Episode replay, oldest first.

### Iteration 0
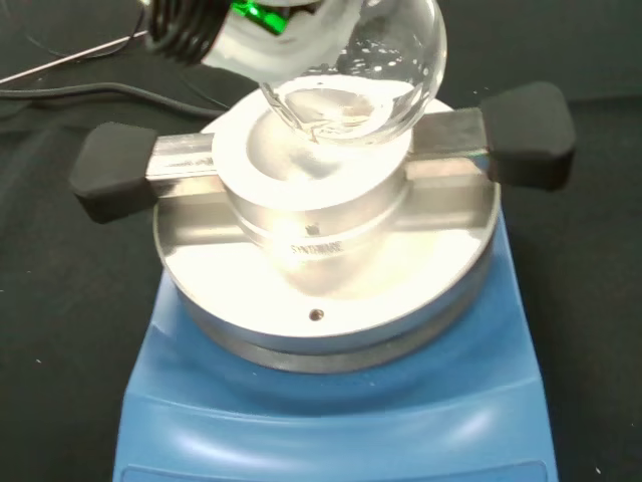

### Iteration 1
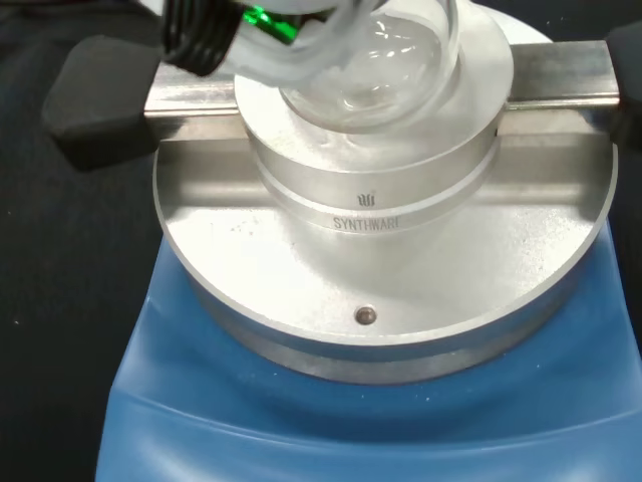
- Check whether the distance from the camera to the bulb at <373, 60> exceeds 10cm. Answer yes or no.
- yes
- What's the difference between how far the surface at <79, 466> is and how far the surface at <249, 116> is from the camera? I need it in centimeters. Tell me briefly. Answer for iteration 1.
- 7.3cm, approximately.
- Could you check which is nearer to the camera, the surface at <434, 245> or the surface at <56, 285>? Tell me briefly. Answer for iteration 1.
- The surface at <434, 245> sits closer.
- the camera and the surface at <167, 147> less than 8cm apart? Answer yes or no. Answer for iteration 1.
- no
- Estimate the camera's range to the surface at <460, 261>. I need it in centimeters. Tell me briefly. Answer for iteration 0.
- Roughly 22.4cm from the viewpoint.
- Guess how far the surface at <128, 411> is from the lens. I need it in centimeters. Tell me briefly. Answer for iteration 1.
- About 18.5cm.
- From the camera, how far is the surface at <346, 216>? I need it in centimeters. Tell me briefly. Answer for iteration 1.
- 16.9cm from the camera.
